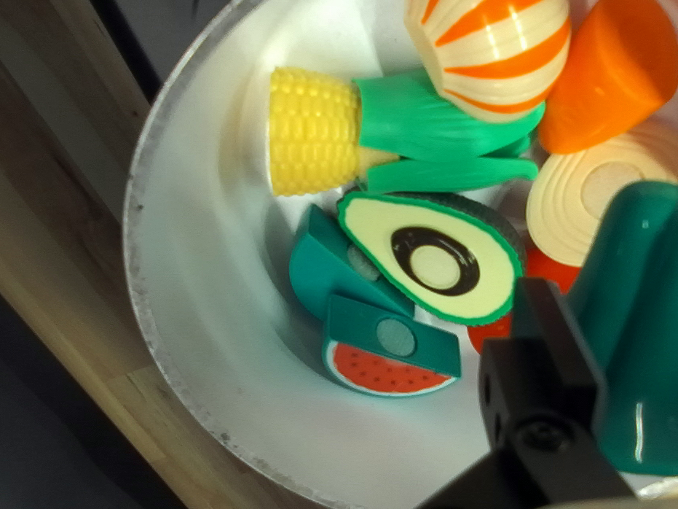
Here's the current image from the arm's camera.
Judging by eye, the melon slice near (382,373) is 0.276 m from the camera.
The avocado near (360,217) sits 0.248 m from the camera.
In real life, the melon slice near (382,373) is about 0.050 m long.
Ranking the striped ball near (488,42) and the onion near (566,204) by depth, the farther comes out as the onion.
Going straight from the pot near (204,317) to the avocado near (360,217) covers 0.059 m.
The real-world distance between the onion near (566,204) and the striped ball near (488,42) is approximately 0.063 m.
